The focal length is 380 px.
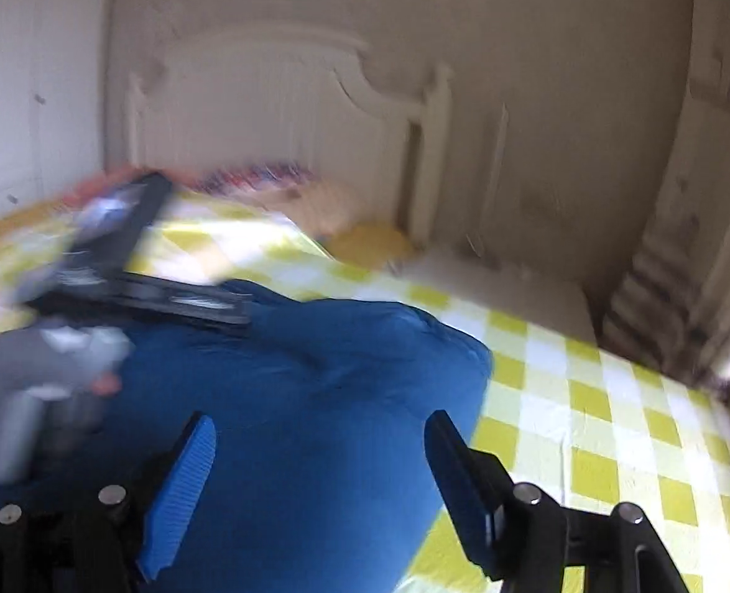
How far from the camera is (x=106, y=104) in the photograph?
162.4 cm

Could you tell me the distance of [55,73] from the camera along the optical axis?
1274 millimetres

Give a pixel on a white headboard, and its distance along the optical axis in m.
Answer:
[272, 99], 1.237 m

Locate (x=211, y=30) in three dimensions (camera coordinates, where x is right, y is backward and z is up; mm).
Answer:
(-599, -1239, 1137)

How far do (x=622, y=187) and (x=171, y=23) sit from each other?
192.0 cm

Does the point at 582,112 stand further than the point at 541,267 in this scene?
No

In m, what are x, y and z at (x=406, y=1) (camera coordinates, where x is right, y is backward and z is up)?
(0.163, -0.960, 0.943)

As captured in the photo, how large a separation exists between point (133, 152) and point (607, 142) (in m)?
2.018

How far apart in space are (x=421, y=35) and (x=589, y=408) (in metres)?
1.130

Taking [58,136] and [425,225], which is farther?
[58,136]

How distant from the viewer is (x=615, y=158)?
2.973 ft

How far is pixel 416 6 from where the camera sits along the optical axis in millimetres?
956

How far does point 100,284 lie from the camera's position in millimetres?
174

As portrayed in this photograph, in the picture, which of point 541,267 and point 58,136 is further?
point 58,136

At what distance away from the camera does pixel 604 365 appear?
0.431 m

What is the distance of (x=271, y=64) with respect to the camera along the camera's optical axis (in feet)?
3.878

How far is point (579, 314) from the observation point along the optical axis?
90.4 cm

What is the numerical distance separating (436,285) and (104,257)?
0.801 metres

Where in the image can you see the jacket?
(321,410)
